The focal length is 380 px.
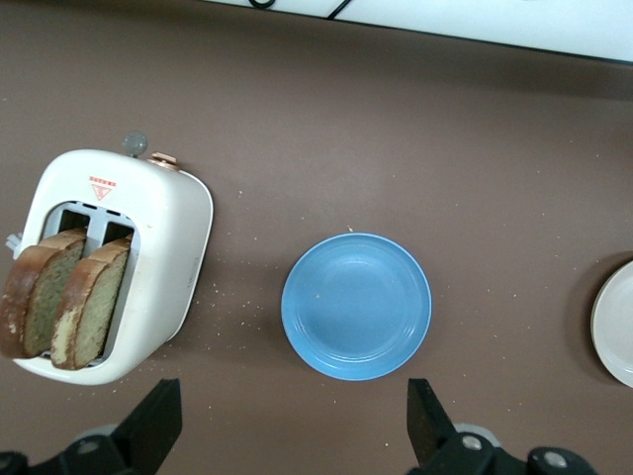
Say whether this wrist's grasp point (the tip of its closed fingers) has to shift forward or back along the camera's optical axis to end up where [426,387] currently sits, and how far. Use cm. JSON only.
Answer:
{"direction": "back", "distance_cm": 2.5}

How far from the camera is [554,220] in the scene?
1.761ft

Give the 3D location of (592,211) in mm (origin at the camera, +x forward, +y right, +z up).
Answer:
(539, 387, 43)

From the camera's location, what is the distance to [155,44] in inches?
19.33

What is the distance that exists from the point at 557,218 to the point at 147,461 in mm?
579

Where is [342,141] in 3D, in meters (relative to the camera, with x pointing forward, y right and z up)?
(0.513, 0.030, 0.135)

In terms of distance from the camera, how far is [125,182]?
345mm

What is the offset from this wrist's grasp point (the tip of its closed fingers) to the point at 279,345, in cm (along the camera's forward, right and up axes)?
(36.5, -4.6, -8.1)

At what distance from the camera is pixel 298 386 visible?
21.05 inches

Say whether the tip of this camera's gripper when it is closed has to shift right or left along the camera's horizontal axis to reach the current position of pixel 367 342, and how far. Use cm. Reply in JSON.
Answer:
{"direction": "right", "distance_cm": 7.6}

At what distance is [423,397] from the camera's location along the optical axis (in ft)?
0.43

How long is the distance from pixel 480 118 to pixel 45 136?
0.58 meters

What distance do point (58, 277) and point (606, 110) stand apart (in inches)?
27.12

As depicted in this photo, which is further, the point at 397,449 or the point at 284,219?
the point at 397,449

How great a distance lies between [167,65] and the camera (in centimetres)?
49.4

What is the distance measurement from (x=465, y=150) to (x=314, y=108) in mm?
214

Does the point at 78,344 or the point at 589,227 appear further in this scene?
the point at 589,227

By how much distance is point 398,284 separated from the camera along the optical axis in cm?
52.0

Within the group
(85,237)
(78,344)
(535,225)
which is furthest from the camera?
(535,225)

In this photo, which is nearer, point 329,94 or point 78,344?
point 78,344

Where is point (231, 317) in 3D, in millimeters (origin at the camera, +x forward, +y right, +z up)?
(522, -120, -103)

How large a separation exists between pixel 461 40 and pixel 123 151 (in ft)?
1.56

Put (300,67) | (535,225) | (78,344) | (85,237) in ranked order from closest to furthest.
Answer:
(78,344)
(85,237)
(300,67)
(535,225)

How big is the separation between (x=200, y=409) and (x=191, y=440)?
48mm

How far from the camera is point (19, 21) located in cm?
48.1

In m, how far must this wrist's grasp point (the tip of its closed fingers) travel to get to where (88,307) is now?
0.22

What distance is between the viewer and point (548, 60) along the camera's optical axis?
0.52 meters
